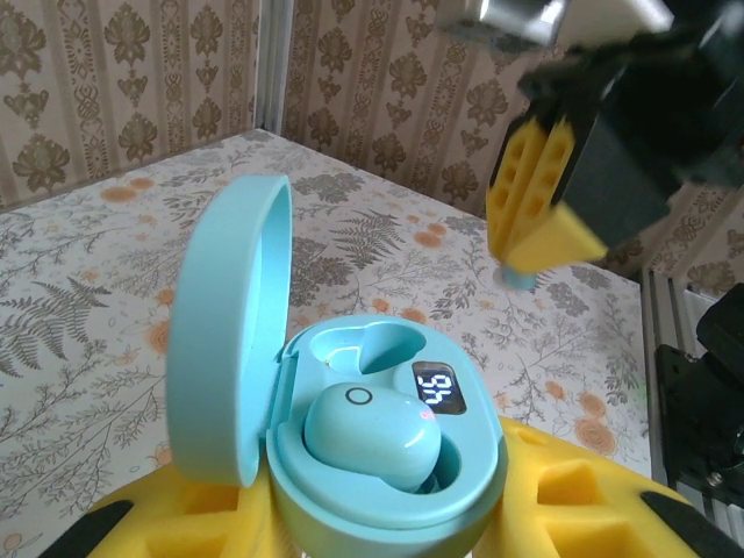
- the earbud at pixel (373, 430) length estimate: 2 cm
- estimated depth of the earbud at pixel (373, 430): 6 cm
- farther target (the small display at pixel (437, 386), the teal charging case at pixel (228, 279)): the small display
